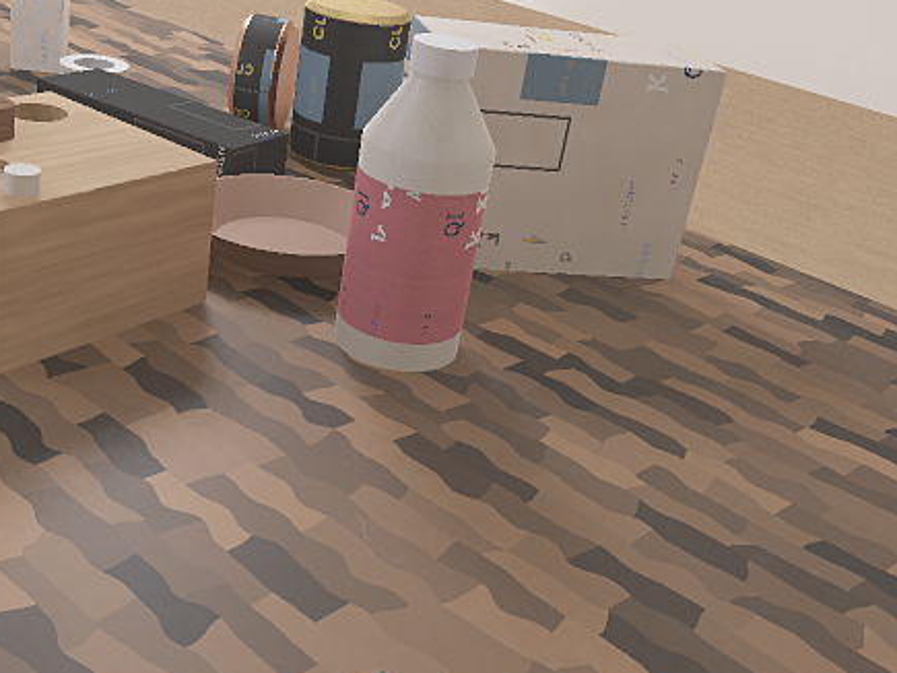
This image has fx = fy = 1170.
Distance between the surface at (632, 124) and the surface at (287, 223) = 0.211 meters
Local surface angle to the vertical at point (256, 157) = 0°
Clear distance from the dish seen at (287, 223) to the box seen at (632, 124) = 0.008 meters
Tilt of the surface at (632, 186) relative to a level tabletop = 90°
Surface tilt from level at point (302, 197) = 47°
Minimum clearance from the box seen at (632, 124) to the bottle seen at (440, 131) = 0.068 meters
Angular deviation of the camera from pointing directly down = 64°
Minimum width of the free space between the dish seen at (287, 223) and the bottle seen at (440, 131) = 0.027 meters
